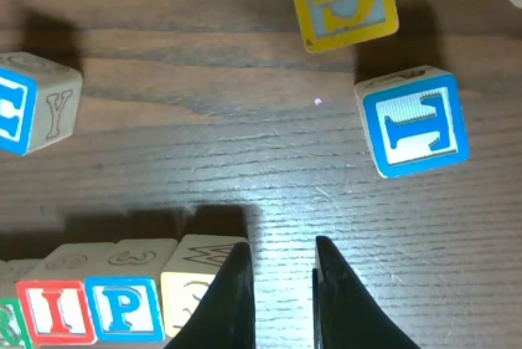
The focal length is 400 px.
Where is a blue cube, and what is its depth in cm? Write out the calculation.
Position in the image: (407, 99)
Edges: (364, 132), (461, 110)
Apparent size = sqrt((461 - 364)^2 + (132 - 110)^2) = 99 px
True size: about 3.1 cm
Distance = focal length * true size / apparent size = 400 * 3.1 / 99 = 12.5 cm
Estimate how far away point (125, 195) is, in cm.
18.2
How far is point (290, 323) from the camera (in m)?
0.19
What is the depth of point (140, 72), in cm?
16.9
